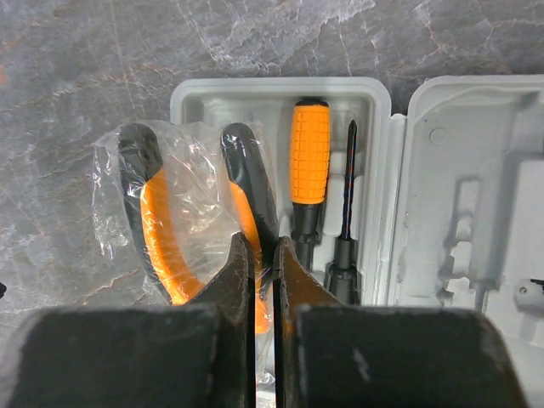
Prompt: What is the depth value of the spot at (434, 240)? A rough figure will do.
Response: From where the picture was taken, the spot at (434, 240) is about 19 cm away.

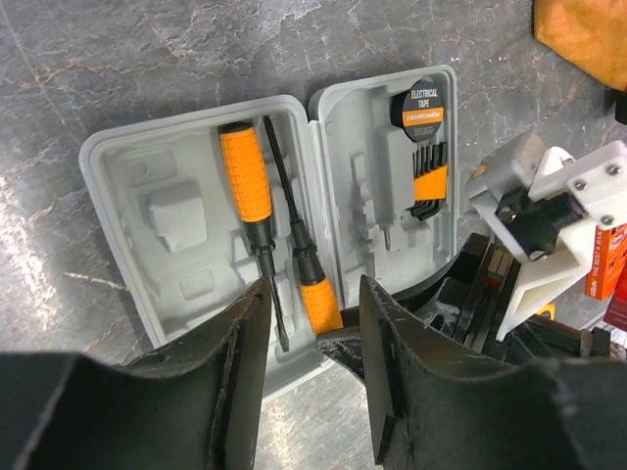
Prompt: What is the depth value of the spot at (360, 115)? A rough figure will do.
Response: From where the picture was taken, the spot at (360, 115) is about 27 cm away.

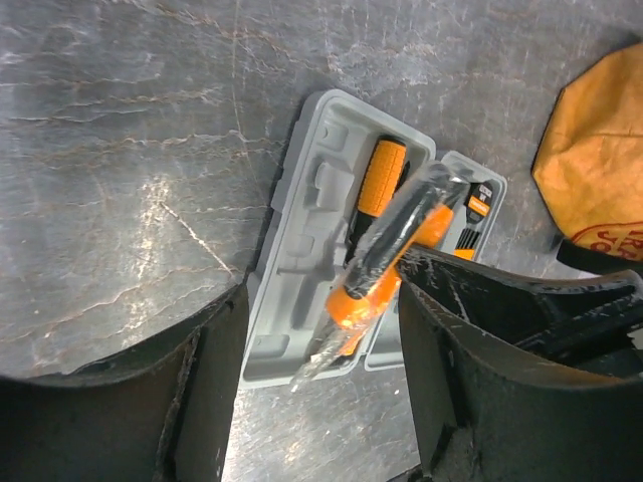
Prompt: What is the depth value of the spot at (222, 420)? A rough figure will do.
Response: From where the picture was taken, the spot at (222, 420) is about 11 cm away.

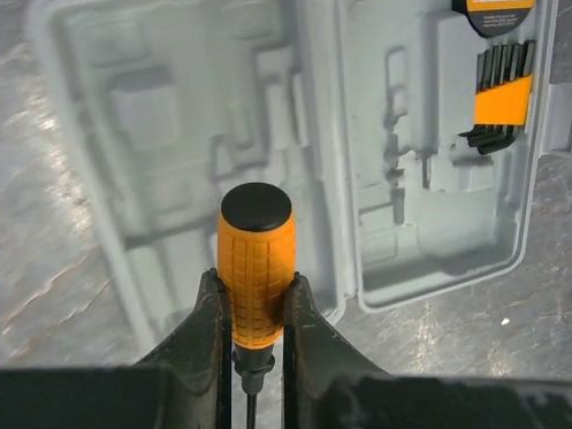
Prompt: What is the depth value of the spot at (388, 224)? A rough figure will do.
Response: From where the picture was taken, the spot at (388, 224) is about 29 cm away.

